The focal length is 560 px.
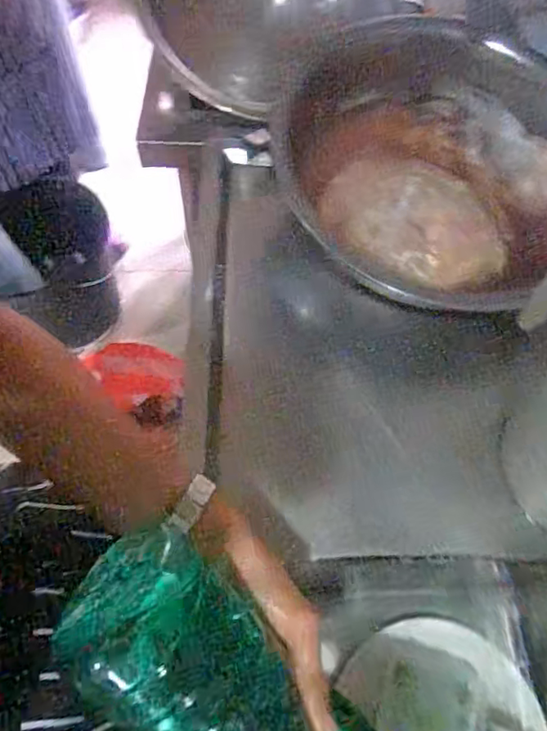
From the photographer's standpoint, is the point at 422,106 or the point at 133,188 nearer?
the point at 422,106

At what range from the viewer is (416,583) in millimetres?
771

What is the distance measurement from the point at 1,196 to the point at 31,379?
3.680 feet

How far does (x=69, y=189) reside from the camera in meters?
1.319

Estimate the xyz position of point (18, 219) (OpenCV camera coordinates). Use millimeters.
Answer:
(-606, -351, 1342)

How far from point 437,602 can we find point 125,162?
1.775 m

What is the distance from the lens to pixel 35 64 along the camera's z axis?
3.567ft

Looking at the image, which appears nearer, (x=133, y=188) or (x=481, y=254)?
(x=481, y=254)

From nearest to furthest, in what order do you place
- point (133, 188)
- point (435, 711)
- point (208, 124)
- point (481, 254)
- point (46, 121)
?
point (481, 254), point (435, 711), point (208, 124), point (46, 121), point (133, 188)

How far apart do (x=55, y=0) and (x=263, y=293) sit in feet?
2.507

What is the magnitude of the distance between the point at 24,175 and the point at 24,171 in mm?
10

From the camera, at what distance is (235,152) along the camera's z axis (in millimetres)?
745

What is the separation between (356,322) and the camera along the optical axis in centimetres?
65.8

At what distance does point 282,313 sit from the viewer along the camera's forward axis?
0.687m

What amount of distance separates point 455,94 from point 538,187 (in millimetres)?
164

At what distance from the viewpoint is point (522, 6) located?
0.873 metres

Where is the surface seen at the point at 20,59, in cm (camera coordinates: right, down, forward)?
(-49.4, -59.9, 107.0)

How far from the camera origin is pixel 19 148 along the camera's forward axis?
122.2 cm

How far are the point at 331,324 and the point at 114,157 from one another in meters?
1.616

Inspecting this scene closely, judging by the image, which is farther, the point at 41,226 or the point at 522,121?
the point at 41,226

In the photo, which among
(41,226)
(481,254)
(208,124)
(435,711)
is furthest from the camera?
(41,226)

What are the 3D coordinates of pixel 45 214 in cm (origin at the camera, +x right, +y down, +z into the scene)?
(-54.6, -36.7, 134.8)

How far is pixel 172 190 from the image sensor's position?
1.968m
